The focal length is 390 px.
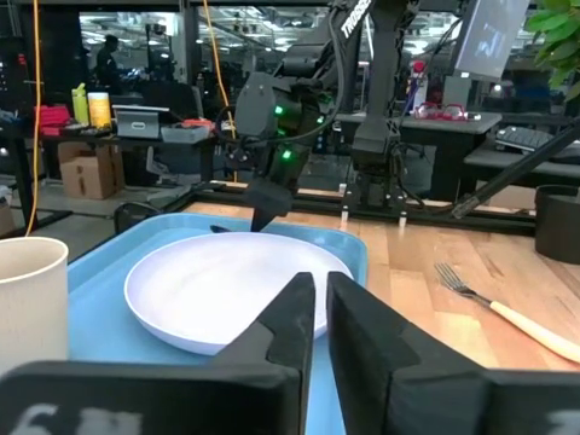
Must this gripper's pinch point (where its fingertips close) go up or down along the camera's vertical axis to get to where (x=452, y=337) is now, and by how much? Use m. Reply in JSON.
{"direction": "down", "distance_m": 0.107}

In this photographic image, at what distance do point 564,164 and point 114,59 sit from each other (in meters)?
3.867

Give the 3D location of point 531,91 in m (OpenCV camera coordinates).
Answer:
(1.762, -0.925, 2.887)

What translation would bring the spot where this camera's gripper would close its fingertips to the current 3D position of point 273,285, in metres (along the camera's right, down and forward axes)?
(-0.028, 0.064, 0.374)

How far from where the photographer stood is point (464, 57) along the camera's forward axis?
1.090 meters

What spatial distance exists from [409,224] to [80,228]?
114.04 inches

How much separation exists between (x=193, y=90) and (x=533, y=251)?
302.6 centimetres

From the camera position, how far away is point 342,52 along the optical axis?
0.512 m

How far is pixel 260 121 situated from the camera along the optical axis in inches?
18.62

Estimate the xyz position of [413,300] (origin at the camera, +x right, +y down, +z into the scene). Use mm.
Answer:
(152, 102, 483)

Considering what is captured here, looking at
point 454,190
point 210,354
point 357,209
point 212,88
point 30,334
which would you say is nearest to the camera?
point 30,334

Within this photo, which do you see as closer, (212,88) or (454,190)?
(454,190)

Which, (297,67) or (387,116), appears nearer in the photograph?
(297,67)

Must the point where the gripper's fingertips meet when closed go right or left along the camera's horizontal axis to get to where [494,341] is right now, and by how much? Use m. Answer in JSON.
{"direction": "right", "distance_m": 0.207}

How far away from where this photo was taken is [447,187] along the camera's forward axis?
123.1 centimetres

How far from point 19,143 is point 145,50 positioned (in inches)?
63.79

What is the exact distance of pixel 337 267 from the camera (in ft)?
1.608

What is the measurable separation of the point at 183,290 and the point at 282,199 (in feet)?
0.540

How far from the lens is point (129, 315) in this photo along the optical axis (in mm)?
419

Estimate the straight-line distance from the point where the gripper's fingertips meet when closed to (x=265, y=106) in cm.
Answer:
39.0

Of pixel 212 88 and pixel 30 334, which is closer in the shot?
pixel 30 334

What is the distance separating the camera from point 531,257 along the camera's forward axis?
620 mm

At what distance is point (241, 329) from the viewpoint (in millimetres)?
398

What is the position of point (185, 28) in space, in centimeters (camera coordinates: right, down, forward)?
(-91.0, -164.1, 336.9)

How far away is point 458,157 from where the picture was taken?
3.917ft

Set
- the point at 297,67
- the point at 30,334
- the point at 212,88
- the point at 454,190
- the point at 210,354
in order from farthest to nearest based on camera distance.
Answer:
the point at 212,88 > the point at 454,190 > the point at 297,67 > the point at 210,354 > the point at 30,334

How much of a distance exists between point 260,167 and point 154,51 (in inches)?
144.68
